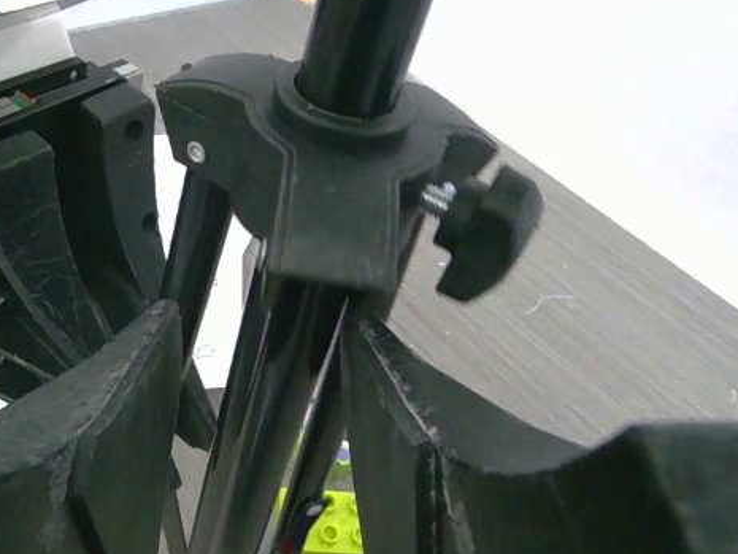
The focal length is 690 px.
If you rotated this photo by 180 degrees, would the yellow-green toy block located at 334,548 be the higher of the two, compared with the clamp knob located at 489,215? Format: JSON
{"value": "yes"}
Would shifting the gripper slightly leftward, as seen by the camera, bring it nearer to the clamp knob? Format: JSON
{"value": "no"}
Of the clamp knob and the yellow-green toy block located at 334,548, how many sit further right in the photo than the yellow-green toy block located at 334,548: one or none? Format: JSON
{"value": "one"}
